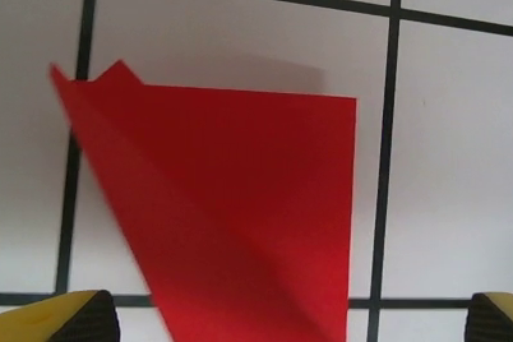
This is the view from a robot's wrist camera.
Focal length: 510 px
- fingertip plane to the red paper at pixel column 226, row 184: 65 mm.
